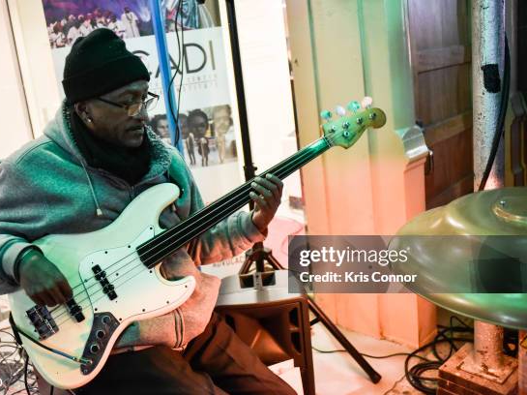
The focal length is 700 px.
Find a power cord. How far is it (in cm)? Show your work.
Position in the image: (501, 117)
Edges: (483, 189), (505, 34)
Size in the image = √((505 − 483)² + (189 − 34)²) = 157 px
Physical size ≈ 41.7 cm
Depth = focal length × physical size ÷ size in the image = 700 × 41.7 ÷ 157 = 185.9 cm
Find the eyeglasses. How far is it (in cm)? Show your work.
Position in the image: (135, 106)
Edges: (98, 100), (156, 104)
Size in the image = √((156 − 98)² + (104 − 100)²) = 58 px
Physical size ≈ 16.1 cm
Depth = focal length × physical size ÷ size in the image = 700 × 16.1 ÷ 58 = 194.3 cm
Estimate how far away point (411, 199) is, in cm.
256.8
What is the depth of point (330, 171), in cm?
276.5
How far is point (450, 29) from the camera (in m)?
2.871
